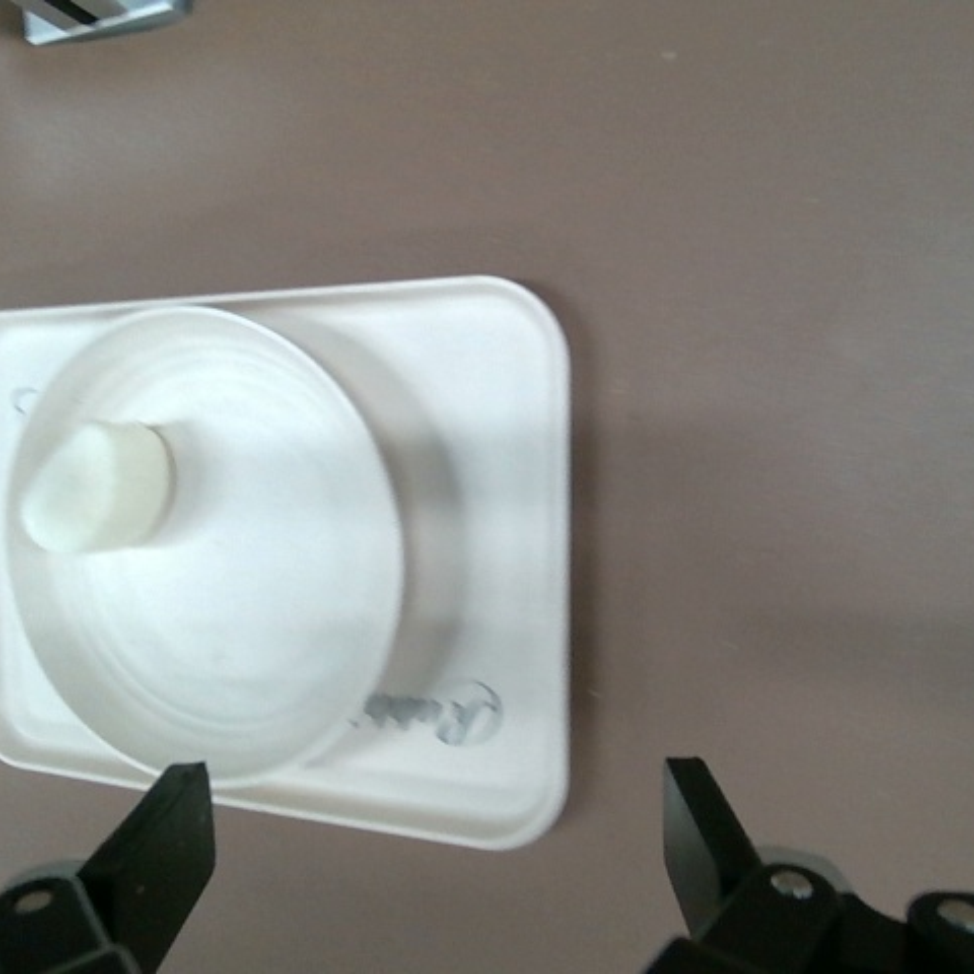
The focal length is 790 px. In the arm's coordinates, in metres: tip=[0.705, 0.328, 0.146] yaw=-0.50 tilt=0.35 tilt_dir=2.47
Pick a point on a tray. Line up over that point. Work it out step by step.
Tray: at (496, 508)
Going straight down, the gripper lands at: (585, 623)
Error right in the picture ≈ -0.034 m
Error up in the picture ≈ 0.044 m
Picture right, in the arm's axes = (cos(yaw), sin(yaw)) = (cos(-0.50), sin(-0.50)) = (0.878, -0.479)
Picture up, in the arm's axes = (-sin(yaw), cos(yaw)) = (0.479, 0.878)
Move = error right × picture right + error up × picture up = -0.034 × (0.878, -0.479) + 0.044 × (0.479, 0.878) = (-0.009, 0.055) m
Goal = tip + move = (0.705, 0.328) + (-0.009, 0.055) = (0.696, 0.383) m
Length of the move = √((-0.009)² + 0.055²) = 0.056 m
Already lined up (within 0.02 m)? 0.056 ≥ 0.02, so no
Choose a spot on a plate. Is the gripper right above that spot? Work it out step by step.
Plate: at (242, 591)
Going straight down, the gripper lands at: (585, 623)
Error right in the picture ≈ -0.153 m
Error up in the picture ≈ 0.007 m
Picture right, in the arm's axes = (cos(yaw), sin(yaw)) = (cos(-0.50), sin(-0.50)) = (0.878, -0.479)
Picture up, in the arm's axes = (-sin(yaw), cos(yaw)) = (0.479, 0.878)
Move = error right × picture right + error up × picture up = -0.153 × (0.878, -0.479) + 0.007 × (0.479, 0.878) = (-0.131, 0.079) m
Goal = tip + move = (0.705, 0.328) + (-0.131, 0.079) = (0.574, 0.407) m
Length of the move = √((-0.131)² + 0.079²) = 0.153 m
Lined up (within 0.02 m)? 0.153 ≥ 0.02, so no
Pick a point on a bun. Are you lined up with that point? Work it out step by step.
Bun: at (96, 488)
Going straight down, the gripper lands at: (585, 623)
Error right in the picture ≈ -0.196 m
Error up in the picture ≈ 0.055 m
Picture right, in the arm's axes = (cos(yaw), sin(yaw)) = (cos(-0.50), sin(-0.50)) = (0.878, -0.479)
Picture up, in the arm's axes = (-sin(yaw), cos(yaw)) = (0.479, 0.878)
Move = error right × picture right + error up × picture up = -0.196 × (0.878, -0.479) + 0.055 × (0.479, 0.878) = (-0.146, 0.142) m
Goal = tip + move = (0.705, 0.328) + (-0.146, 0.142) = (0.559, 0.470) m
Length of the move = √((-0.146)² + 0.142²) = 0.204 m
Lined up (within 0.02 m)? 0.204 ≥ 0.02, so no
